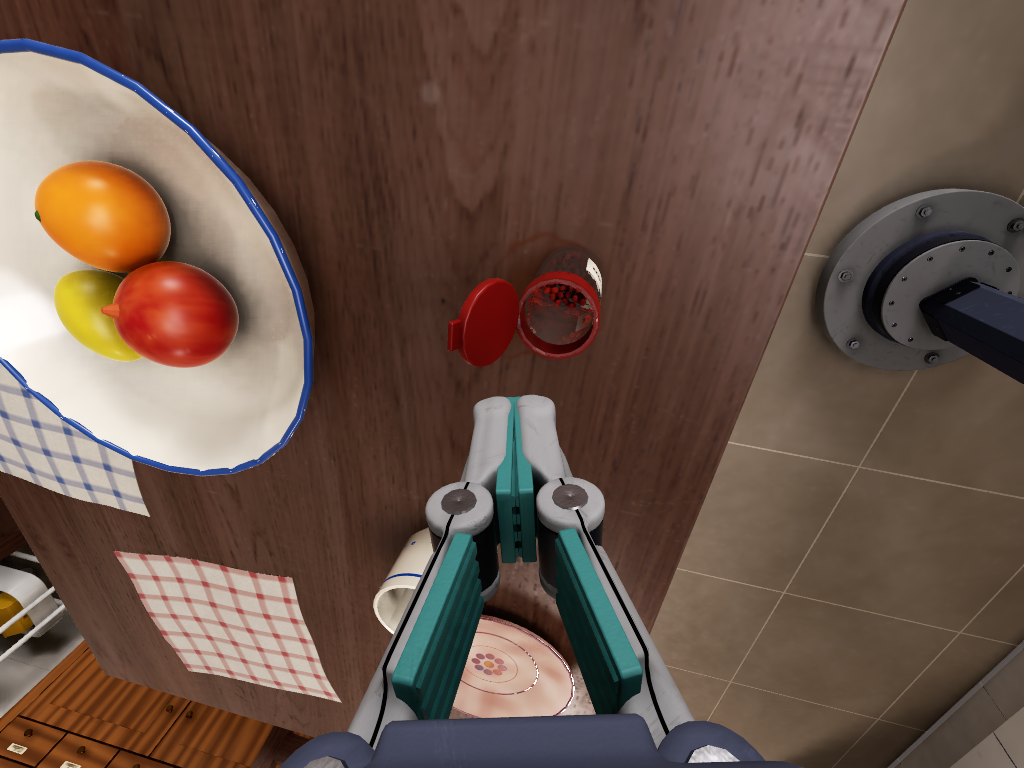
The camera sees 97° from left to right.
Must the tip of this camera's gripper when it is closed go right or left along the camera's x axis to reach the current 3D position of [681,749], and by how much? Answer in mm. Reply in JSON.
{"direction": "right", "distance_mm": 20}

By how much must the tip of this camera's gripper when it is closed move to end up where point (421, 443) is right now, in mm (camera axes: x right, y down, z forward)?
(-82, 33, 270)

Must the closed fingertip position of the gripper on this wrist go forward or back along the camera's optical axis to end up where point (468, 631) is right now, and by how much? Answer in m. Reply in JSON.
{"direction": "back", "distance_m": 0.042}

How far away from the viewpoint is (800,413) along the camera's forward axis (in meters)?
1.11

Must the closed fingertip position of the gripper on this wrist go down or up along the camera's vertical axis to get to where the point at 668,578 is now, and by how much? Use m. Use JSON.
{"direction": "down", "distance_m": 0.160}

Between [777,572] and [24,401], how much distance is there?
5.449ft

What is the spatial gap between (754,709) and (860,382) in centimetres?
134.2

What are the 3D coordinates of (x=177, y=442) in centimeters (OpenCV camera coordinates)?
(-29.5, 5.2, 39.8)

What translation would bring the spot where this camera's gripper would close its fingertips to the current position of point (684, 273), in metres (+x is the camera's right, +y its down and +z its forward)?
(0.112, -0.093, 0.161)

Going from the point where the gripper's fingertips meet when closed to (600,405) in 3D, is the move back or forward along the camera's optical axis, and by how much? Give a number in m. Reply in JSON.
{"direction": "forward", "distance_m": 0.217}

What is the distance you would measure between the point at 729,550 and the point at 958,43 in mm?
1220

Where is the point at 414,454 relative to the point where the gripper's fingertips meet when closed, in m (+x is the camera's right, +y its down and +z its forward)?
(-0.090, 0.044, 0.277)

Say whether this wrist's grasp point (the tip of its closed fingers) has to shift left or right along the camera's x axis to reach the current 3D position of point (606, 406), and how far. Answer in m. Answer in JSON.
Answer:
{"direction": "right", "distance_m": 0.072}

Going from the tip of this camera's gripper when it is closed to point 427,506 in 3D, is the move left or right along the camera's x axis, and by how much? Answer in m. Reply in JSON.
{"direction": "left", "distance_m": 0.020}

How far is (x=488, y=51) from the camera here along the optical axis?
26.1 centimetres

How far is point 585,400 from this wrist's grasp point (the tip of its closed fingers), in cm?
22.5

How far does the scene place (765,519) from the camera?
49.86 inches

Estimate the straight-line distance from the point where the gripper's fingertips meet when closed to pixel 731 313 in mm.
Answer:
231

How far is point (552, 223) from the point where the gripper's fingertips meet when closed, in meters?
0.21

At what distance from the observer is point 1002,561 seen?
1.18 meters
